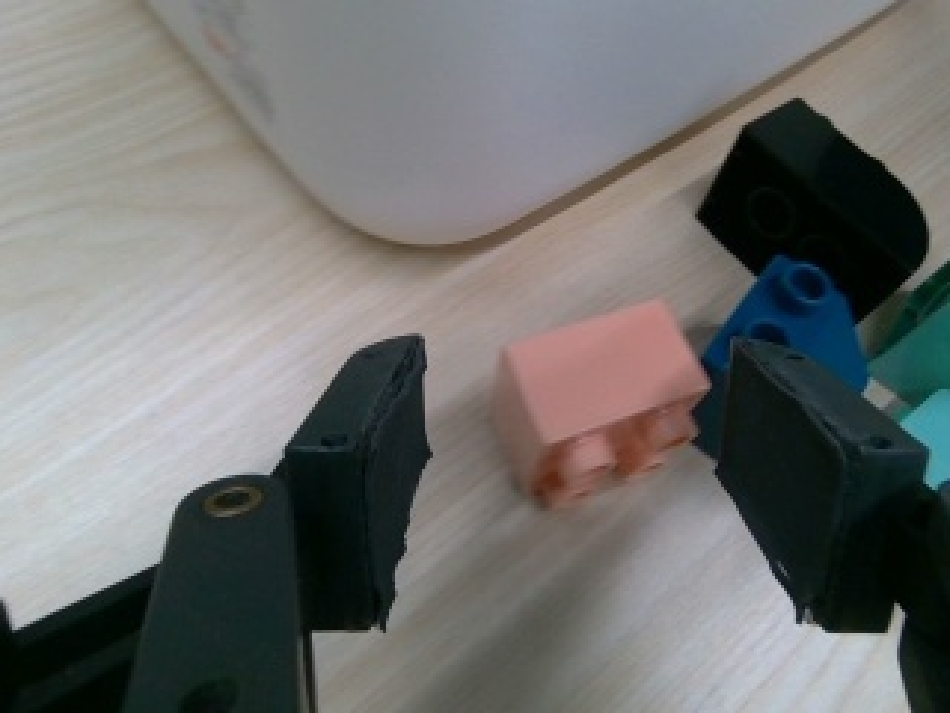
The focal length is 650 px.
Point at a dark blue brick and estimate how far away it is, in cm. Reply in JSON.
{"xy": [785, 313], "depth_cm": 10.8}
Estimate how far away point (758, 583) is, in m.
0.13
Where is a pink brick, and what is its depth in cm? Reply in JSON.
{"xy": [604, 399], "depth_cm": 9.1}
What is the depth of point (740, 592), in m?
0.13
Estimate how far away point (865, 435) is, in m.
0.07
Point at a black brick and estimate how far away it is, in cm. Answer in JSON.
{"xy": [811, 203], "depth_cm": 13.8}
